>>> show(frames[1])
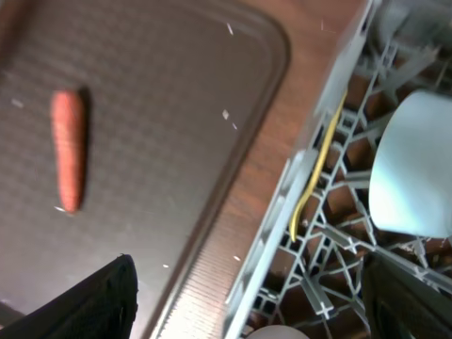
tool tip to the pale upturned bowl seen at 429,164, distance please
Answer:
6.6 in
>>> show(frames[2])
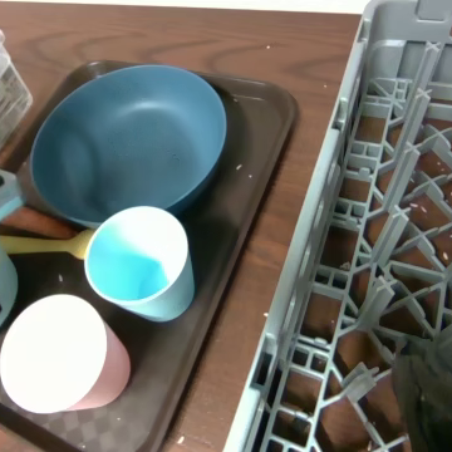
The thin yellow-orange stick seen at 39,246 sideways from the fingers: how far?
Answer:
left: 5.8 in
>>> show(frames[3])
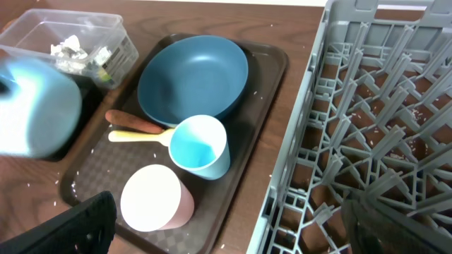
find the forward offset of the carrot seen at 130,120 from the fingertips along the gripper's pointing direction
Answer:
12.1 in
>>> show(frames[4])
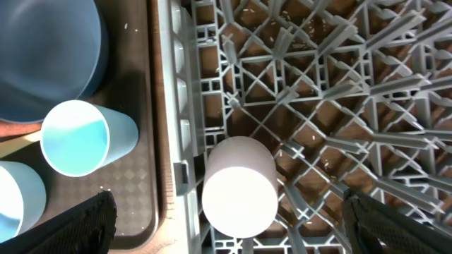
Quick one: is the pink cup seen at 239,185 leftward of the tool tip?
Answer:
no
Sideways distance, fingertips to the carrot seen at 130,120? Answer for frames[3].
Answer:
left: 6.7 in
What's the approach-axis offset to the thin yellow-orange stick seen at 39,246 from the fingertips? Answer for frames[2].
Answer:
11.4 in
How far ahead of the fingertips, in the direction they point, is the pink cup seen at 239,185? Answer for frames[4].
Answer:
2.5 in
